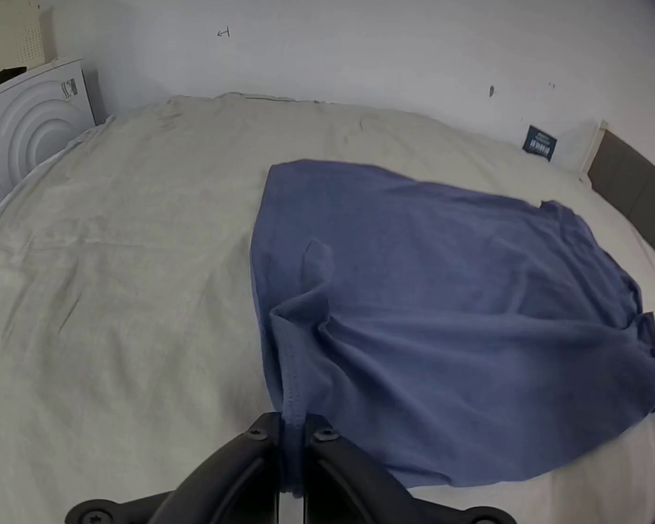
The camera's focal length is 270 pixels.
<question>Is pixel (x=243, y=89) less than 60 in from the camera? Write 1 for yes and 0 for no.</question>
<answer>1</answer>
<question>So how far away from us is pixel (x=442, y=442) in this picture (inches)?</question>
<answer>5.0</answer>
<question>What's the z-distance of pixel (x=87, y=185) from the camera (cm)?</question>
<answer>30.5</answer>
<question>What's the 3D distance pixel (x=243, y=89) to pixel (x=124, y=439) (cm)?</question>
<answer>108.5</answer>
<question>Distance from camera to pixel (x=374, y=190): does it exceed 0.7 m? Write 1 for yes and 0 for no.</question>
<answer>0</answer>
